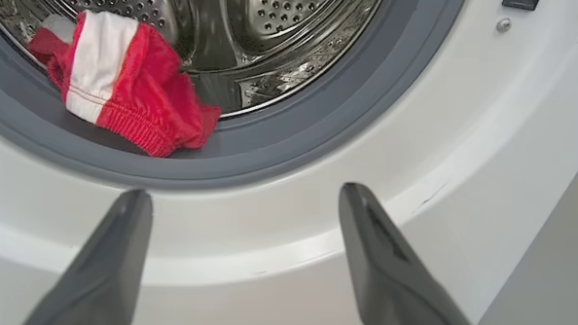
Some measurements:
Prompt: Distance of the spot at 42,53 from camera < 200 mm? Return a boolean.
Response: false

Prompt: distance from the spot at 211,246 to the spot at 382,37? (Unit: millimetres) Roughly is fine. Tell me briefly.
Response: It comes to 190 mm.

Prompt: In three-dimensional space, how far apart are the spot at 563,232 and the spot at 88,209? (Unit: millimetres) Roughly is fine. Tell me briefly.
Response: Somewhere around 780 mm.

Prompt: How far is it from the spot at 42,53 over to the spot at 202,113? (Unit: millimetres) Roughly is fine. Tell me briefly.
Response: They're about 120 mm apart.

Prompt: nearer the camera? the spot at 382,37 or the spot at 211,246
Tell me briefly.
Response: The spot at 382,37 sits closer.

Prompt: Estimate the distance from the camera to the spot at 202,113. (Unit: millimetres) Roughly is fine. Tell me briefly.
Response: I'd estimate 315 mm.

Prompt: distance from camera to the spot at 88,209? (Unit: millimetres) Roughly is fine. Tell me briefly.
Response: Roughly 313 mm from the viewpoint.

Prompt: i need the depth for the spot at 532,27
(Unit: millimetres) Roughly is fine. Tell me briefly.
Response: I'd estimate 281 mm.

